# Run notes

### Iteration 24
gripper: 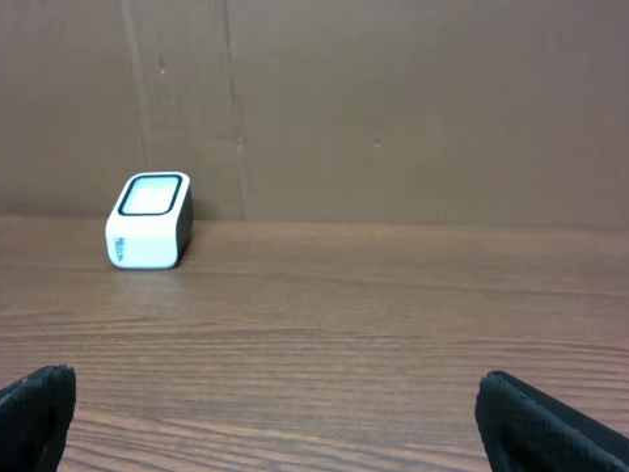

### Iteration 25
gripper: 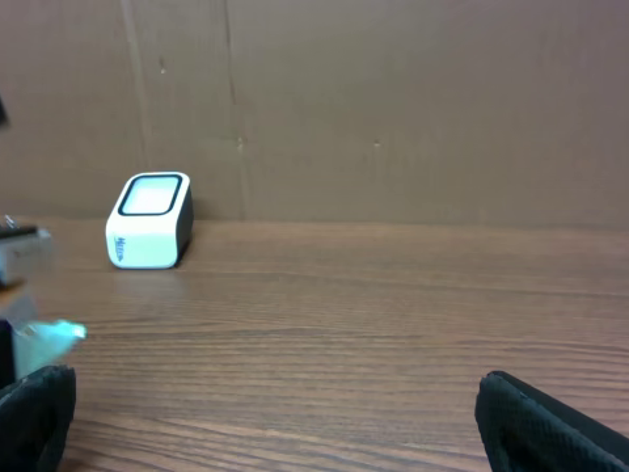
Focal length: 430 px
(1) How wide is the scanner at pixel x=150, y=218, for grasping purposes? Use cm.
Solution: approximately 10.8 centimeters
